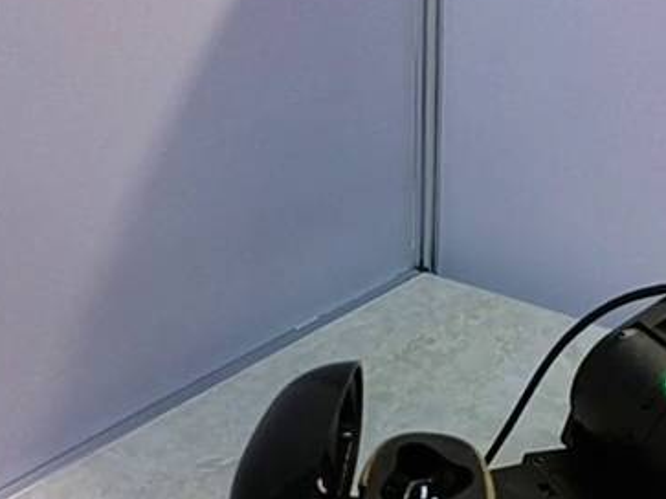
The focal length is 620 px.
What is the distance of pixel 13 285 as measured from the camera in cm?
55.4

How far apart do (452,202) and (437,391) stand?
0.416 metres

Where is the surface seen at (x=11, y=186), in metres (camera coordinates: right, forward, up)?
(-0.301, 0.535, 0.064)

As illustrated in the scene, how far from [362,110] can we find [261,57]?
0.201 m

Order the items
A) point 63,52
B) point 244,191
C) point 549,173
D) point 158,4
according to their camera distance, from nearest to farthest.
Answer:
point 63,52
point 158,4
point 244,191
point 549,173

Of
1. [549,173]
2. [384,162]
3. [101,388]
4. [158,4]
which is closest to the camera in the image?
[158,4]

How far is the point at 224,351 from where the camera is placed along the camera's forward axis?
779 mm

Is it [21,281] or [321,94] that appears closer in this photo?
[21,281]

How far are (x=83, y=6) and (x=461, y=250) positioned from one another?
710mm

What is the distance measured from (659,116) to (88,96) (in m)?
0.685

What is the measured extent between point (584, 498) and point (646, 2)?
0.711 m

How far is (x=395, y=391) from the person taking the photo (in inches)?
27.29

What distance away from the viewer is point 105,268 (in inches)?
24.80

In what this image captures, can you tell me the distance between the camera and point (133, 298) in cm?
66.3

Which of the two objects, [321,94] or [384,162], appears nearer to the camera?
[321,94]

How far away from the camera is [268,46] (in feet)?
2.384

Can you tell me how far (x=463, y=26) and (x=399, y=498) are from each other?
915 millimetres

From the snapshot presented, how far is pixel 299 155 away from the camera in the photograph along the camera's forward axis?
807 millimetres

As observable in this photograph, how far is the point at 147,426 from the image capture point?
0.649 m

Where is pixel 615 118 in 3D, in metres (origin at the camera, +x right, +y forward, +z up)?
(0.379, 0.781, 0.187)

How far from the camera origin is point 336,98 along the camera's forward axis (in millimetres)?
833

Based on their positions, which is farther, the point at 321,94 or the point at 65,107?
the point at 321,94

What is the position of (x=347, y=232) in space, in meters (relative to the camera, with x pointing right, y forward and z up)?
(0.021, 0.911, 0.025)
